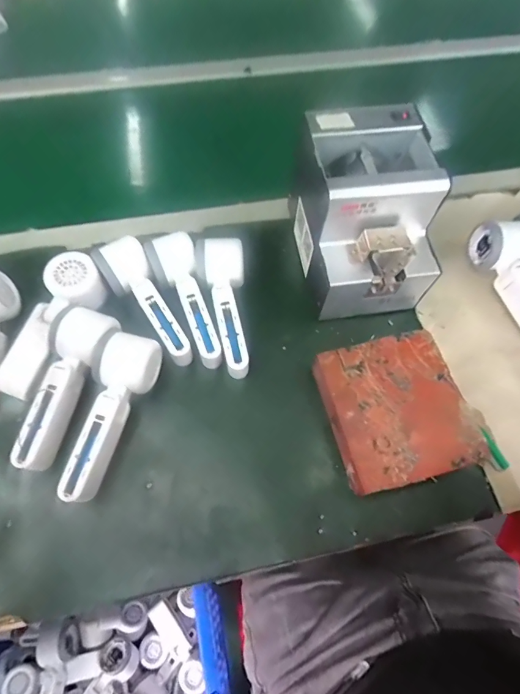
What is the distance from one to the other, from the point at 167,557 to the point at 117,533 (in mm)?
52

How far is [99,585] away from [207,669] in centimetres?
35.7

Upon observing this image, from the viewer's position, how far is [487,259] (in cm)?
48.3

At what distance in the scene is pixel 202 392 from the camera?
1.375 feet

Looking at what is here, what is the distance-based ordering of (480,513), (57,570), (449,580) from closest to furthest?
1. (57,570)
2. (480,513)
3. (449,580)

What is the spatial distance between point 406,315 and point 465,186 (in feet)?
0.938

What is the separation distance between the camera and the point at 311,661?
0.427m

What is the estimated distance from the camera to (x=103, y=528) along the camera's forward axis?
0.362 meters

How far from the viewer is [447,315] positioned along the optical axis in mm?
479

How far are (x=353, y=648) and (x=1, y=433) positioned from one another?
0.441 m

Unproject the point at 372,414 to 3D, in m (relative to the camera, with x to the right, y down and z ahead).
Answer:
(0.110, 0.066, 0.379)

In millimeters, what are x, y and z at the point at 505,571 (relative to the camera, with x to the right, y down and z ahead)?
(311, 285, 492)

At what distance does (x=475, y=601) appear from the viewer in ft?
1.481

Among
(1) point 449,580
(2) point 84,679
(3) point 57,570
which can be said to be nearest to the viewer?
(3) point 57,570

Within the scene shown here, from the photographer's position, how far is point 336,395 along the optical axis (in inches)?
15.32

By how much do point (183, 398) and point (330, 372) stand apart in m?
0.157

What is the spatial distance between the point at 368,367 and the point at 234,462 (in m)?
0.168

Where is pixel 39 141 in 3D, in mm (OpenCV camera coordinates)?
(-410, -383, 721)

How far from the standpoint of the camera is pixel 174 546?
0.359 meters

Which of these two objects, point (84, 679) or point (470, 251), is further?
point (84, 679)

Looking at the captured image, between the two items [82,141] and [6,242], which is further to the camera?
[82,141]

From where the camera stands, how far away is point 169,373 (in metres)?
0.426

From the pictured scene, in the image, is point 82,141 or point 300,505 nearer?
point 300,505
